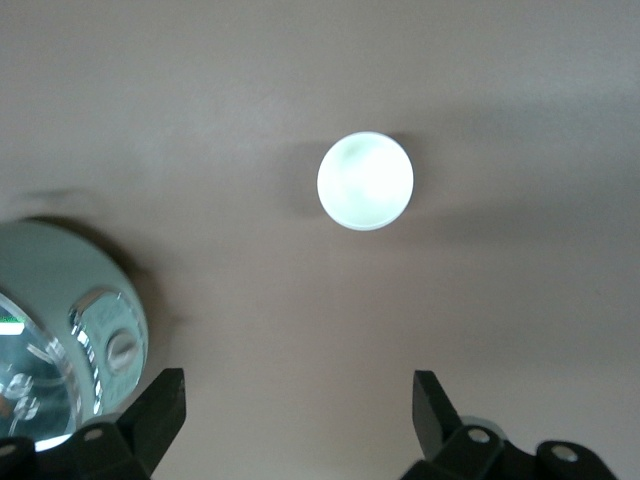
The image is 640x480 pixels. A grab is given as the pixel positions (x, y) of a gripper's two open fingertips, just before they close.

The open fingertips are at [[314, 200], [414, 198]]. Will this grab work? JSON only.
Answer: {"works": true}

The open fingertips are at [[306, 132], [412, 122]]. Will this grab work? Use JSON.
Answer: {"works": false, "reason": "slips"}

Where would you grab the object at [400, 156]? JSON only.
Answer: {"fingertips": [[313, 175], [413, 163]]}

